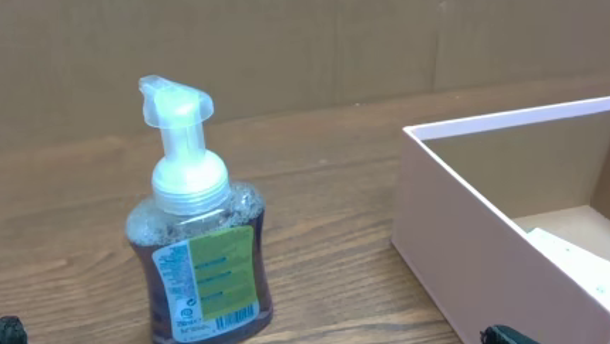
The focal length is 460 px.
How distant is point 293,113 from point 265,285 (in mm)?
366

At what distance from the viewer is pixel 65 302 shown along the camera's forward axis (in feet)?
1.08

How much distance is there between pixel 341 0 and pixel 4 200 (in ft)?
1.50

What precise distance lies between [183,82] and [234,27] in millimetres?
95

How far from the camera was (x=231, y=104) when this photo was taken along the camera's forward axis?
61.0 centimetres

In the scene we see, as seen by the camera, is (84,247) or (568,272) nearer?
(568,272)

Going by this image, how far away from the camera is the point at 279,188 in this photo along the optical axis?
1.525 feet

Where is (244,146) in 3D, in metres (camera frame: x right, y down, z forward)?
(-0.074, -0.030, 0.550)

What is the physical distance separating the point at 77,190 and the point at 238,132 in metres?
0.21

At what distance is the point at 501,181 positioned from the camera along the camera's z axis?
38.7cm

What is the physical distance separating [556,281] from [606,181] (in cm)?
24.3

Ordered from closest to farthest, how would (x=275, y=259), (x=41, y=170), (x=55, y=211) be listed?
(x=275, y=259) → (x=55, y=211) → (x=41, y=170)

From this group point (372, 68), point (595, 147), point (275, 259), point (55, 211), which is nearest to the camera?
point (275, 259)

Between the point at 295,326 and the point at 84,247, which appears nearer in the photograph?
the point at 295,326

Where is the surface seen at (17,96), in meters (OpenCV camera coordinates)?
(-0.354, -0.093, 0.531)

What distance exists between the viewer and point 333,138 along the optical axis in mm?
563

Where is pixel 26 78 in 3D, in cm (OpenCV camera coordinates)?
(-33.7, -11.3, 52.3)

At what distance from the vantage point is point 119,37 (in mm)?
531

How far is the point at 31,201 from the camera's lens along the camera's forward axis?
45.1cm

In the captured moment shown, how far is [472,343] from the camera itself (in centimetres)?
29.0

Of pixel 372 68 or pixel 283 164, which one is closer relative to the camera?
pixel 283 164

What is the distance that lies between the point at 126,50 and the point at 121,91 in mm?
53

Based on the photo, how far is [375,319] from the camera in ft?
1.04
